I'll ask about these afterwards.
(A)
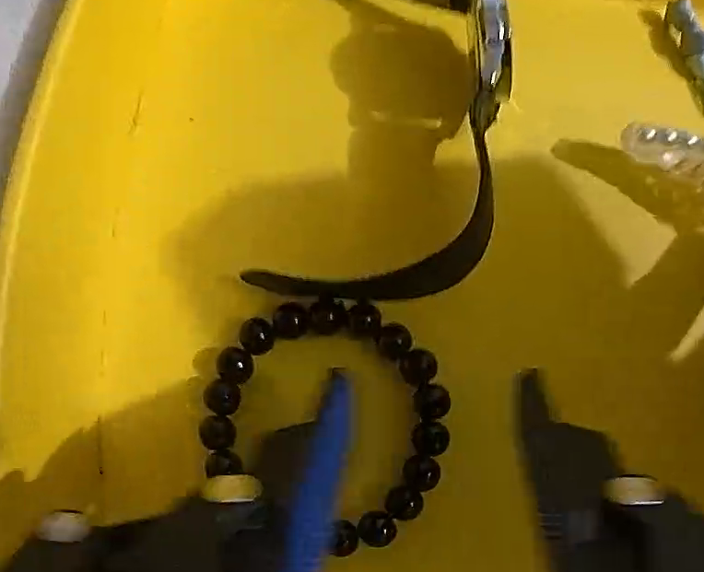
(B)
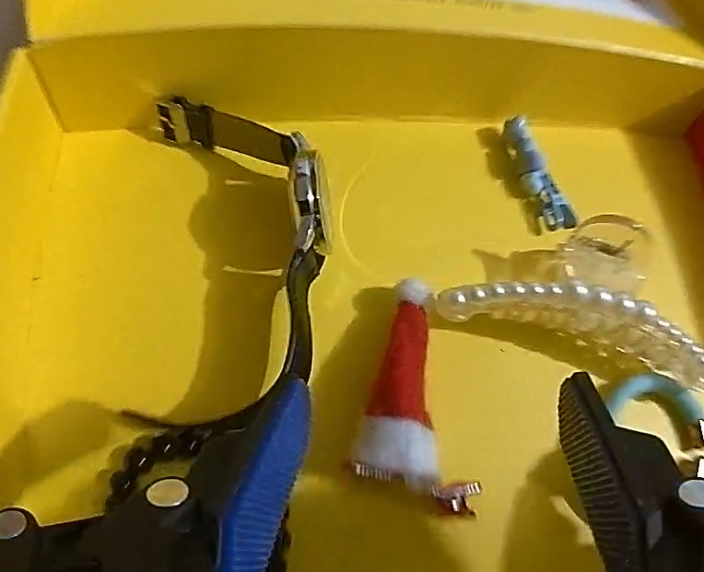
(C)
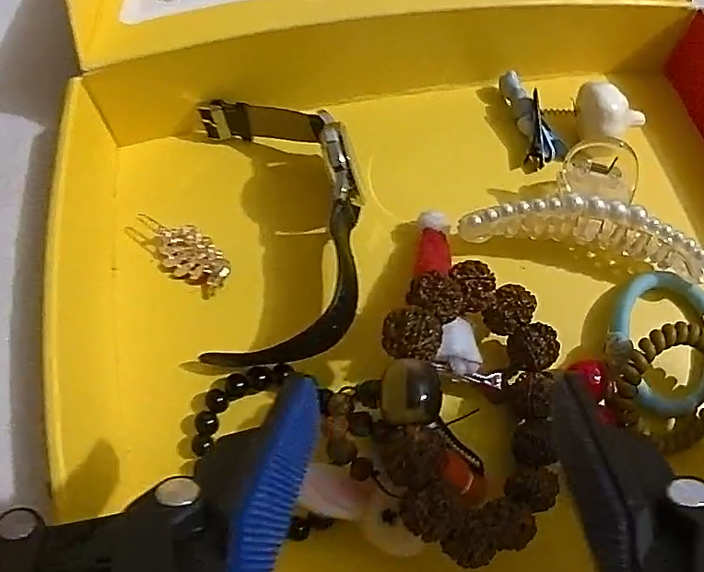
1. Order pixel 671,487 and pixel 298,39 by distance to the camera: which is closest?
Going with pixel 671,487.
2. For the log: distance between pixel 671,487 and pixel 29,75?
Around 13.4 in, point to point.
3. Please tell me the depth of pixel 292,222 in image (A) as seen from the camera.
About 6.4 in from the camera.
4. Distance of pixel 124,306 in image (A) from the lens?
Maybe 6.1 in.
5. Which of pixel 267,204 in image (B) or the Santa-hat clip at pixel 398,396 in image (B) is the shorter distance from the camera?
The Santa-hat clip at pixel 398,396 in image (B) is the nearer one.
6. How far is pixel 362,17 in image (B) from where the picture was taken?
I'd estimate 7.7 in.
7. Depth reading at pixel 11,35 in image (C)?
Approximately 11.3 in.
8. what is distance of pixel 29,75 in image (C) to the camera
Estimated at 10.7 in.
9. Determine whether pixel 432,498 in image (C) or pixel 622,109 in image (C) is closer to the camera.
Pixel 432,498 in image (C) is nearer.
